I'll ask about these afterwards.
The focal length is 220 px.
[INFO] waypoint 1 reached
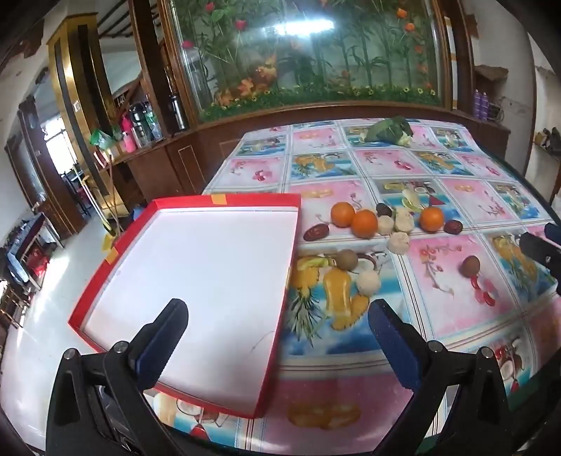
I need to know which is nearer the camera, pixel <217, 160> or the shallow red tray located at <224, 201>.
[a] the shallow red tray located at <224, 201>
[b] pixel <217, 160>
a
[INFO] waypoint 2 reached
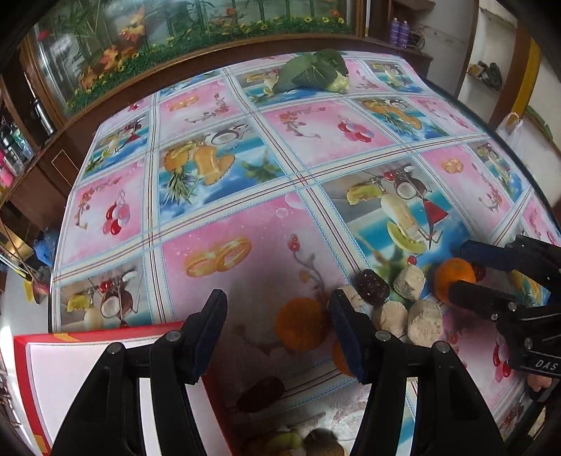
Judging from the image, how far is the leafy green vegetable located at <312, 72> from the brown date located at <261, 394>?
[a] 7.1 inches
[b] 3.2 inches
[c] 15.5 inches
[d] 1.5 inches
c
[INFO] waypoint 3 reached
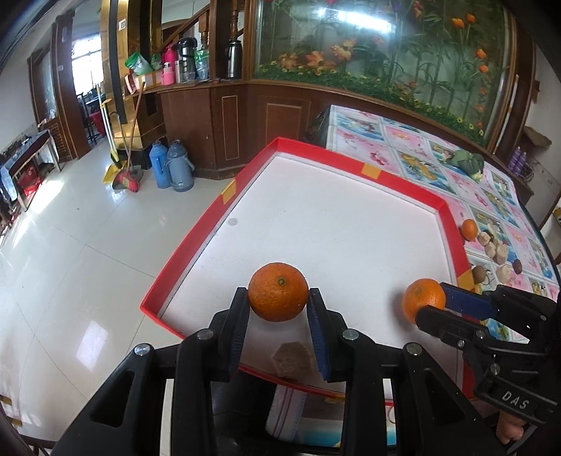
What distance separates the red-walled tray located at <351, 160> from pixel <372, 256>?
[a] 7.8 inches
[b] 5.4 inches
b
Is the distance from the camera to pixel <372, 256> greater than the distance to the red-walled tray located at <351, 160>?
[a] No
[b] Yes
a
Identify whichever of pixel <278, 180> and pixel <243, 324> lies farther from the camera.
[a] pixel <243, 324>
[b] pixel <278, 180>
b
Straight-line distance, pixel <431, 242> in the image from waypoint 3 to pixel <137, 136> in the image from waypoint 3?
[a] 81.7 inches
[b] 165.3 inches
a
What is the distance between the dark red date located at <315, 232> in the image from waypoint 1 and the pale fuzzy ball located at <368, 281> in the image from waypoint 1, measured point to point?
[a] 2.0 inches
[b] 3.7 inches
b
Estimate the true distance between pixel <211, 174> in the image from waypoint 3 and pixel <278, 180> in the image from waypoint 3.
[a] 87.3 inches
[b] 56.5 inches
b
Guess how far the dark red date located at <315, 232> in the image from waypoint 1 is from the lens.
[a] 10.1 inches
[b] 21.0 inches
a
